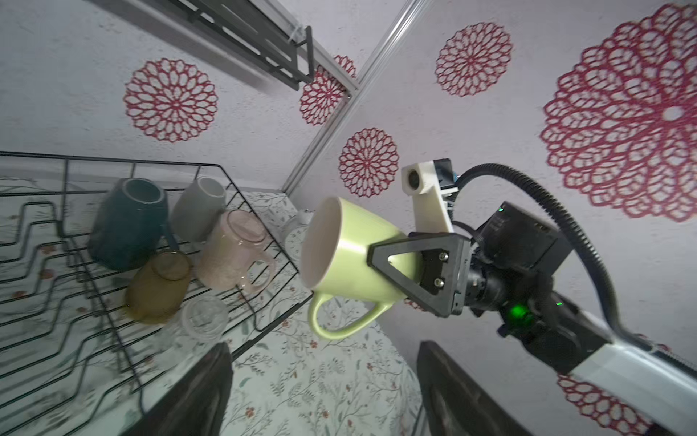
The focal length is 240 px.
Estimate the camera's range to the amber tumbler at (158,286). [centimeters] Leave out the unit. 30.6
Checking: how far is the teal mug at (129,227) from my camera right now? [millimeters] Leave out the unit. 314
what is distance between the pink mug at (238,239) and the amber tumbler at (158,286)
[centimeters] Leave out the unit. 11.0
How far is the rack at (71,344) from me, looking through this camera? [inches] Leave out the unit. 11.2
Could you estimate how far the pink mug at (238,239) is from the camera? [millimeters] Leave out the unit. 369
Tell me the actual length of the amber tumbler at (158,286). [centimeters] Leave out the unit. 9.9
